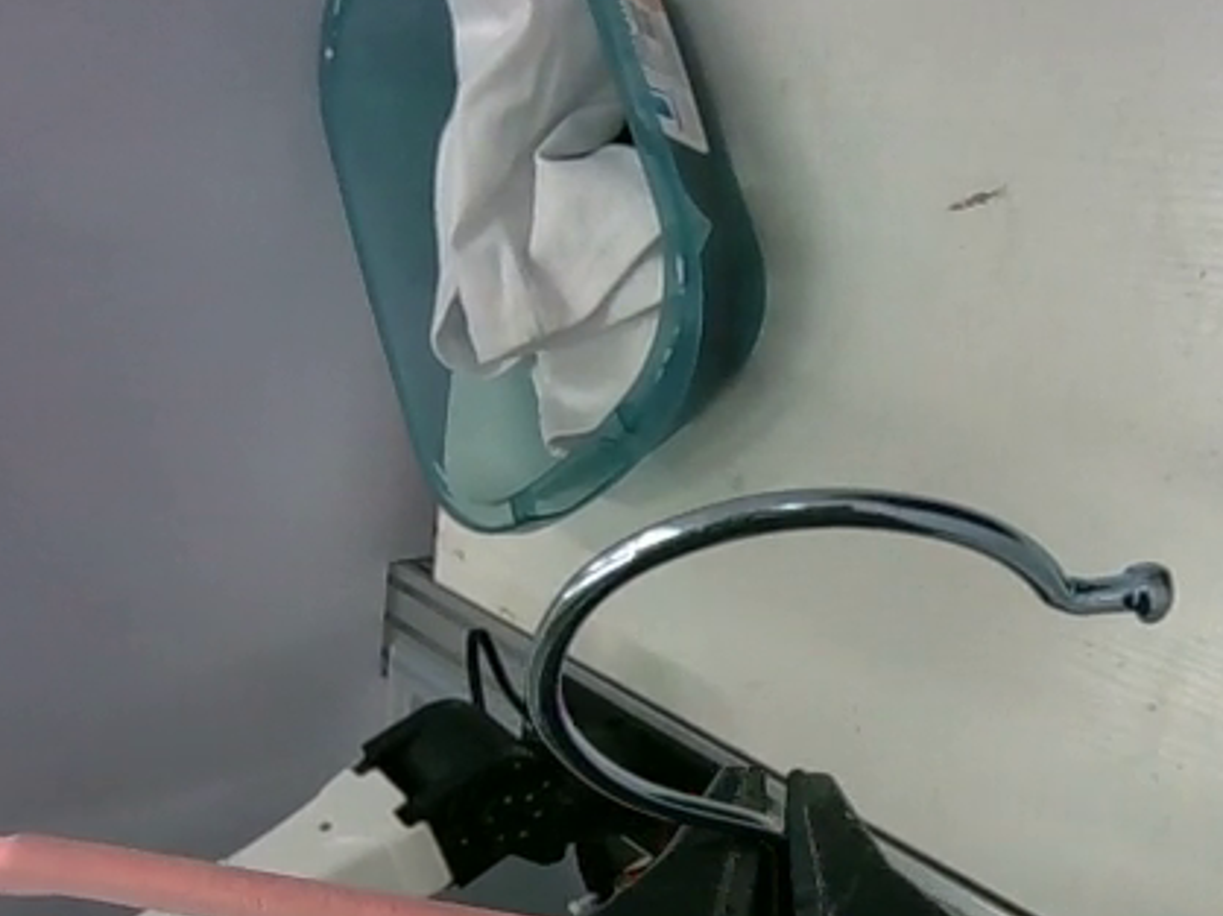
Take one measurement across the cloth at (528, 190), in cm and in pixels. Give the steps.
Real size ≈ 10.1 cm
Endpoints: (437, 190), (648, 190)
Apparent size = 648 − 437 = 211 px
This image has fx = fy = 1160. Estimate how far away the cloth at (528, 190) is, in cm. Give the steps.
Depth = focal length × real size ÷ apparent size = 1160 × 10.1 ÷ 211 = 55.5 cm
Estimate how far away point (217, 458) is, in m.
0.743
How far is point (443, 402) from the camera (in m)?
0.666
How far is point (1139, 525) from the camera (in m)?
0.445
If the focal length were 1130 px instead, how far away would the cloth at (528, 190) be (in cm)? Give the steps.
Depth = focal length × real size ÷ apparent size = 1130 × 10.1 ÷ 211 = 54.1 cm
